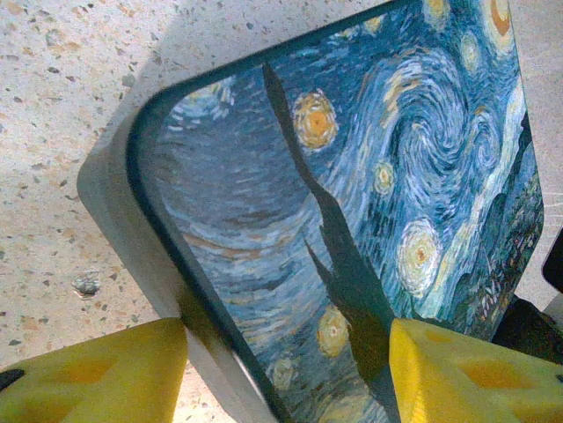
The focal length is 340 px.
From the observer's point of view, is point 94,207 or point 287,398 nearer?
point 287,398

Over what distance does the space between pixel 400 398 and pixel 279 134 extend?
2.80 inches

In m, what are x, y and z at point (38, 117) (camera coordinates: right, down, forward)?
(-0.075, -0.029, 0.105)

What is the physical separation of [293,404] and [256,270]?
1.19 inches

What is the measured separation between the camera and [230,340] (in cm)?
6.2

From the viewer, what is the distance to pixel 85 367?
2.78 inches

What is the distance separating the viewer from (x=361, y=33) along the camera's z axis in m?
0.083

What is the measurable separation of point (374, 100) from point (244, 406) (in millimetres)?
83

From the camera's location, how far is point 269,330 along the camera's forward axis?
6.7 cm

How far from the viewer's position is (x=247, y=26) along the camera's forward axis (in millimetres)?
152

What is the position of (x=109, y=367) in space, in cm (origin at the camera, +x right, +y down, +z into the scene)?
(-3.5, 3.2, 6.9)

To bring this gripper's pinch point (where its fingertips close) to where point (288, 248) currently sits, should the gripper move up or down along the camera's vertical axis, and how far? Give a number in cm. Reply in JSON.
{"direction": "up", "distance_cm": 2.7}

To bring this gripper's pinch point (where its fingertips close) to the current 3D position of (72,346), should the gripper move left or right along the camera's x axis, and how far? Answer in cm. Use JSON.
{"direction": "left", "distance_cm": 4.6}

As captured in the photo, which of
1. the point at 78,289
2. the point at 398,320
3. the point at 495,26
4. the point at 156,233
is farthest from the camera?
the point at 495,26

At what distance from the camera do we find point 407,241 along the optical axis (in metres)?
0.097

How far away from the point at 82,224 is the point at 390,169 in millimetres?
98

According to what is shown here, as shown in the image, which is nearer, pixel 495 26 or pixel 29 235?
pixel 29 235

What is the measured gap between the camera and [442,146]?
0.356ft

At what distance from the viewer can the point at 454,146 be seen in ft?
0.372

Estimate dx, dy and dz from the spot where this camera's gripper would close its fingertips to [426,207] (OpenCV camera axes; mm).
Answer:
(42, -35, 10)

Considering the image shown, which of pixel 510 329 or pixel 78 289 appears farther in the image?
pixel 510 329

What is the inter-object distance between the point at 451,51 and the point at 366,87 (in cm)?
4.9

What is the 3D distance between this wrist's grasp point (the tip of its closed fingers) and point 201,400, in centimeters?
7.1

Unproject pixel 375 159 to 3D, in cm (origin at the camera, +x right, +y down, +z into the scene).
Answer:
(2.4, -1.3, 8.7)

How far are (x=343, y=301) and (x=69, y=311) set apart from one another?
0.291 ft

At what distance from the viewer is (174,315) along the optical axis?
3.68 inches

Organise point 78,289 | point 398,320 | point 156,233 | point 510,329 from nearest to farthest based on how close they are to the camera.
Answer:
point 156,233 < point 398,320 < point 78,289 < point 510,329
